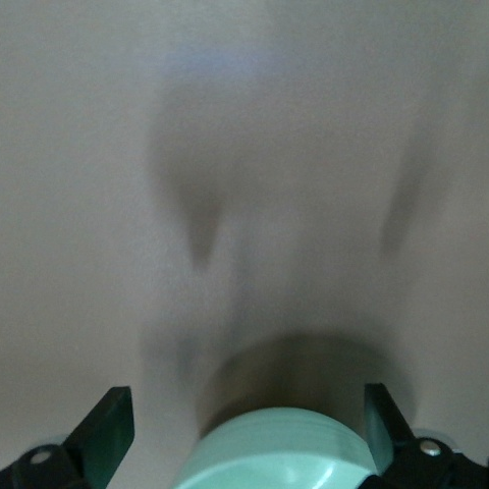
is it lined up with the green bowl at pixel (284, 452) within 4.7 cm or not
Yes.
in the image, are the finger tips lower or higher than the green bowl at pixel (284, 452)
Higher.
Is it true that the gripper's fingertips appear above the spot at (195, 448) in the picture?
Yes.
